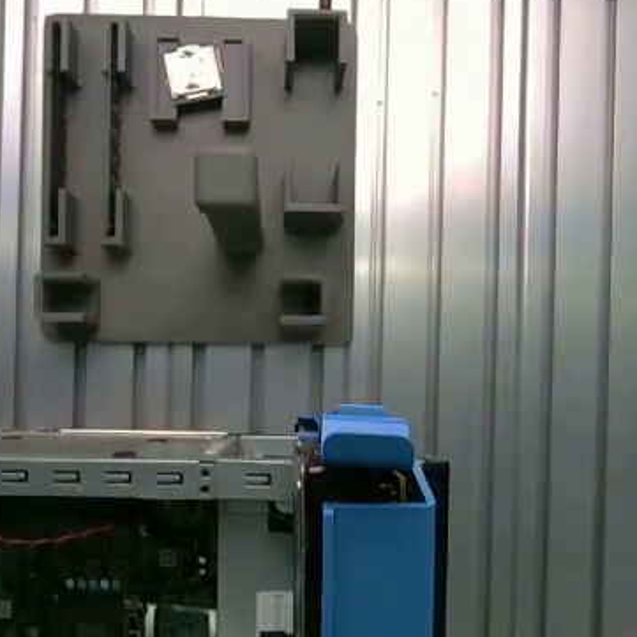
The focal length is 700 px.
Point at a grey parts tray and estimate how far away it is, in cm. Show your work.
Pixel: (145, 140)
Opposite edges: (193, 341), (198, 18)
Size in pixels = √((198 - 193)² + (341 - 18)²) = 323 px
True size ≈ 21.6 cm
Distance = focal length × true size / size in pixels = 700 × 21.6 / 323 = 46.8 cm
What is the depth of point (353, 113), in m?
0.47
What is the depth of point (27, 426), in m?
0.47
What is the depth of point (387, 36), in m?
0.48
